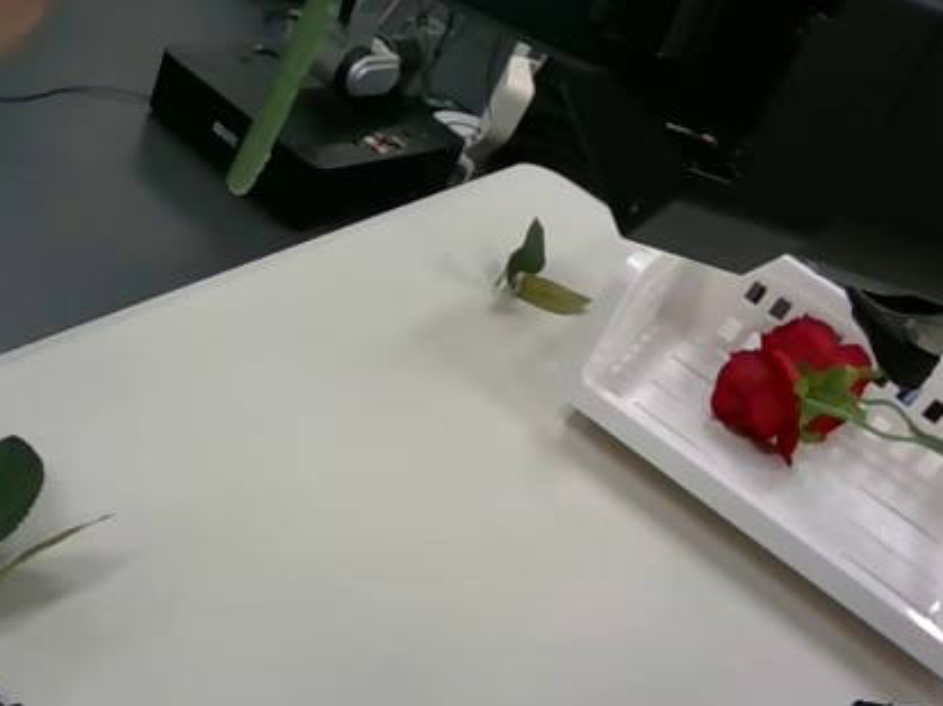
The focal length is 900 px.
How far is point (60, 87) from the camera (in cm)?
235.4
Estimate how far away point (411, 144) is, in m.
2.511
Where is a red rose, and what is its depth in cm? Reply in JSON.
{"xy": [761, 397], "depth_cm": 66.9}
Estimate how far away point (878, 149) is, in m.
0.164
